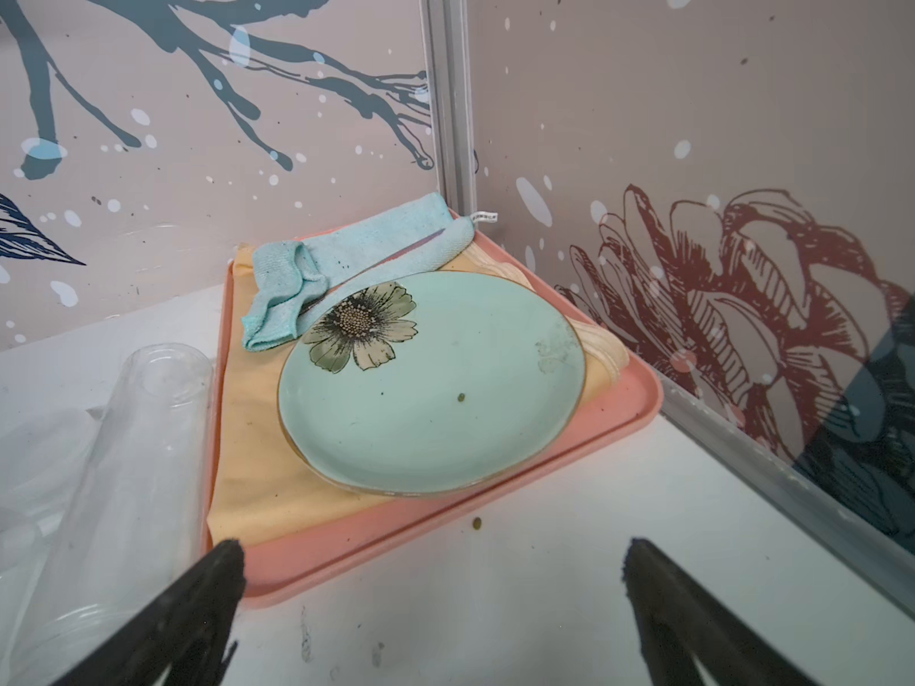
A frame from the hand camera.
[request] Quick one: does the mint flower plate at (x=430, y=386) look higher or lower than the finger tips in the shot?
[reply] Higher.
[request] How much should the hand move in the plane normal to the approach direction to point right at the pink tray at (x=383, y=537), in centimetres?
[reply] Left: 2.5 centimetres / down: 8.3 centimetres.
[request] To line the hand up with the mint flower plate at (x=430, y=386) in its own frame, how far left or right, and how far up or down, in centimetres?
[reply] Left: 0.1 centimetres / down: 5.3 centimetres.
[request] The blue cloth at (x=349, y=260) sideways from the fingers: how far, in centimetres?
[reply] Left: 8.8 centimetres.
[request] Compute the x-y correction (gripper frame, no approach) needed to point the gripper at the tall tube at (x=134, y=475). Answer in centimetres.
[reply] Left: 19.1 centimetres / down: 9.4 centimetres.
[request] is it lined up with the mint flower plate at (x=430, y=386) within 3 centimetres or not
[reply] No.
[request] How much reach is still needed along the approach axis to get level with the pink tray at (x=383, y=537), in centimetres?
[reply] 7.0 centimetres.
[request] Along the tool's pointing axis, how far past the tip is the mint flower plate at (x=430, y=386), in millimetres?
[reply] 154 millimetres.
